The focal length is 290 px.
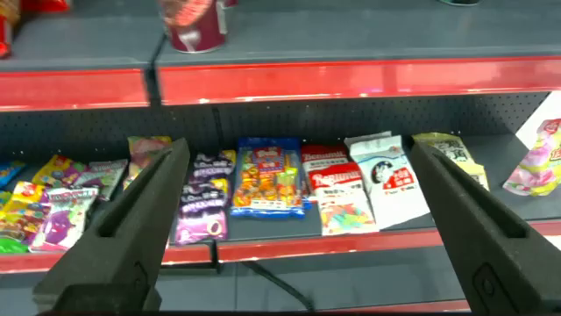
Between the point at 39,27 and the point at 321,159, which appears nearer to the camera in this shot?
the point at 39,27

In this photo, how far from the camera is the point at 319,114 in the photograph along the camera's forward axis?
2.417 feet

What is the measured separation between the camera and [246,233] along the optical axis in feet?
1.993

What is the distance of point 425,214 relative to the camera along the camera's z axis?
2.107 feet

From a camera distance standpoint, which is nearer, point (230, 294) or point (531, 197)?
point (531, 197)

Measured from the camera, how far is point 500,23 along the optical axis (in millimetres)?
374

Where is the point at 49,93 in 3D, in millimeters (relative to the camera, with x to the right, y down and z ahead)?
(-249, -77, 311)

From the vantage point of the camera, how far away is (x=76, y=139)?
29.23 inches

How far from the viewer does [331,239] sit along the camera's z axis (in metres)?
0.613

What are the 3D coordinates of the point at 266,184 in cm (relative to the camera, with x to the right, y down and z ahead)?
(-2.9, 4.7, 65.8)

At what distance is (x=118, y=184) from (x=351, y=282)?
747mm

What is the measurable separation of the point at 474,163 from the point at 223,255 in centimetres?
65.8

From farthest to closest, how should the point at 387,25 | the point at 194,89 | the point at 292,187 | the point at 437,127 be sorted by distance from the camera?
the point at 437,127 → the point at 292,187 → the point at 387,25 → the point at 194,89

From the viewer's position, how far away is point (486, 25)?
14.44 inches

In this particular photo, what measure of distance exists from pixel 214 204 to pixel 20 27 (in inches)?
16.71

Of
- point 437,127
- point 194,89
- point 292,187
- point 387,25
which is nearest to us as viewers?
point 194,89

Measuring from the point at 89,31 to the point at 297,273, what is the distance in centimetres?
84.1

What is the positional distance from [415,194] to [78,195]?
30.10 inches

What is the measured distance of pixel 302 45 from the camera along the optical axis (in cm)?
32.9

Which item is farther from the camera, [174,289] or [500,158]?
[174,289]

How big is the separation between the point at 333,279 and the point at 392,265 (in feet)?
0.687

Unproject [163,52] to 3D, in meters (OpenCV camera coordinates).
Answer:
(-0.129, -0.125, 0.320)

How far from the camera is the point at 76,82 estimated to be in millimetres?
306
